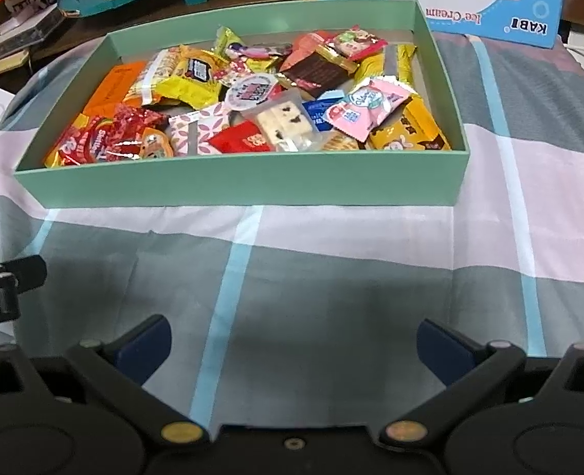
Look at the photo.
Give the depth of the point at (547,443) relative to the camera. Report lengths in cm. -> 4.5
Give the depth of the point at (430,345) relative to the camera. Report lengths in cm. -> 11.5
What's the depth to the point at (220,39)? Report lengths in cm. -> 39.1
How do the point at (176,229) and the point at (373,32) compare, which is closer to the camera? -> point at (176,229)
